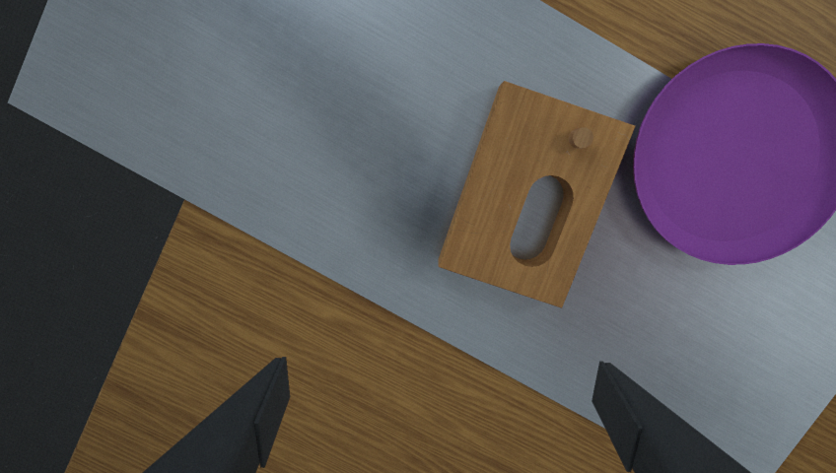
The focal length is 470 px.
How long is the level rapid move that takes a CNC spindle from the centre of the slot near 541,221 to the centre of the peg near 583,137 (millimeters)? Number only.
54
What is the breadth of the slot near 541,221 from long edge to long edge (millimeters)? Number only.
28
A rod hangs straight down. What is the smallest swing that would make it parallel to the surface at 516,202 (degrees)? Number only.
90
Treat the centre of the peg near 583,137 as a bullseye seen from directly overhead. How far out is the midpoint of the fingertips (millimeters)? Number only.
116
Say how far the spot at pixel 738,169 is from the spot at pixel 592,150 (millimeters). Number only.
102
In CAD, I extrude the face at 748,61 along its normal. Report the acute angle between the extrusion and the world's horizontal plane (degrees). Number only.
61
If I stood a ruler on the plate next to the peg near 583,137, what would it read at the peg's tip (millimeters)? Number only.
9
